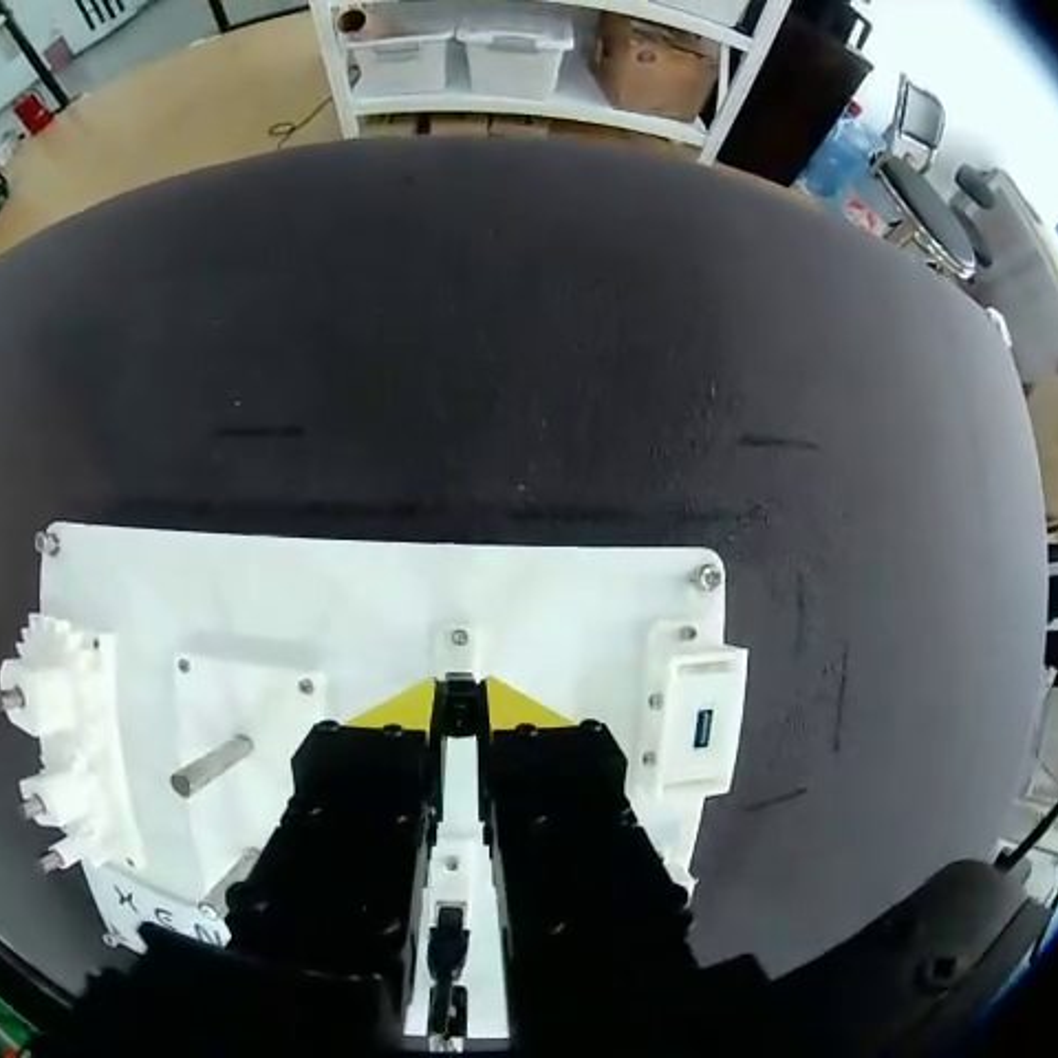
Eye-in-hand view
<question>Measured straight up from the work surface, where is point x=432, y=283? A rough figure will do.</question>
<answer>0 centimeters</answer>
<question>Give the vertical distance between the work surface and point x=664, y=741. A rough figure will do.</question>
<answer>3 centimeters</answer>
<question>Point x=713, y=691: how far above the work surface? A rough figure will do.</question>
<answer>3 centimeters</answer>
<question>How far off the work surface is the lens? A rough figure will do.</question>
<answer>16 centimeters</answer>
